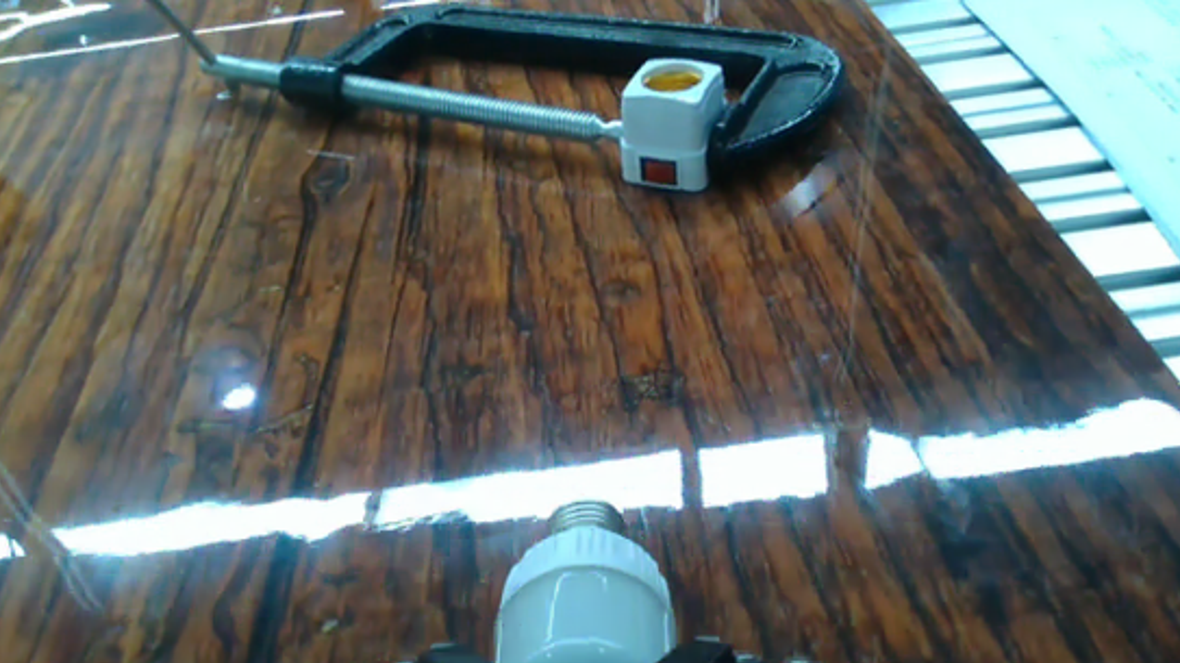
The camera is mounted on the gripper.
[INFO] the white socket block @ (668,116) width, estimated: 4cm
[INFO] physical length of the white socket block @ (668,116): 6cm
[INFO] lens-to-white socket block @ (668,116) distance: 45cm
